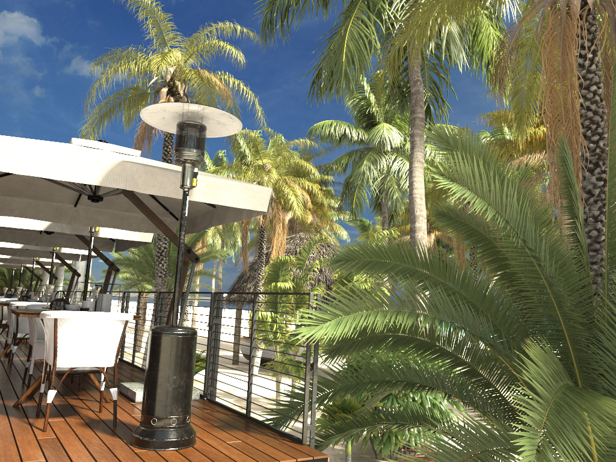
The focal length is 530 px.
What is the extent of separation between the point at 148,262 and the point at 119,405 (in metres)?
16.0

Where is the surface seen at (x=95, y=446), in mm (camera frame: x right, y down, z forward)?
(-1280, 1360, 3211)

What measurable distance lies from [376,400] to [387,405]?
346 centimetres

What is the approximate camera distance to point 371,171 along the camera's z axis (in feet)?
88.5

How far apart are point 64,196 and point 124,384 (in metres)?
2.11

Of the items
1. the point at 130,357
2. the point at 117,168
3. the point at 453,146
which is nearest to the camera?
the point at 117,168

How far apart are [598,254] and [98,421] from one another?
5.69 meters

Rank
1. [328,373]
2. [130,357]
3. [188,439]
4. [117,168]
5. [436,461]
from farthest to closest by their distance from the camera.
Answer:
[130,357] > [328,373] > [117,168] > [188,439] > [436,461]

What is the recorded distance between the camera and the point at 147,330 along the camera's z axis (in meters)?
48.6

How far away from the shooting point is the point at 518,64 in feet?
31.0

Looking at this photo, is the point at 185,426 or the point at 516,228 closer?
the point at 185,426

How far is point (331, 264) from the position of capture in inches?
202

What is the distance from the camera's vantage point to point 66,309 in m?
4.41

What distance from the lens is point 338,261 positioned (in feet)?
16.9

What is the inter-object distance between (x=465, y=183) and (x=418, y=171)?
8.57 meters

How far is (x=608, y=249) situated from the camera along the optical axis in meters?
4.23

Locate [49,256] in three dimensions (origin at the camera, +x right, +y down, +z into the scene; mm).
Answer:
(-5746, 793, 11835)

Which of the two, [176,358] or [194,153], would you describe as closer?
[176,358]

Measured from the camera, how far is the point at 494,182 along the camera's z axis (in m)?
4.64

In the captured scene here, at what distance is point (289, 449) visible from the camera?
3378 mm

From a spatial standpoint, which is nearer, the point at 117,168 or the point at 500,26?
the point at 117,168

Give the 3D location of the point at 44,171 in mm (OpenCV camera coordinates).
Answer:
(-1774, -335, 3595)

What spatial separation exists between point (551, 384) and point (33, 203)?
523cm
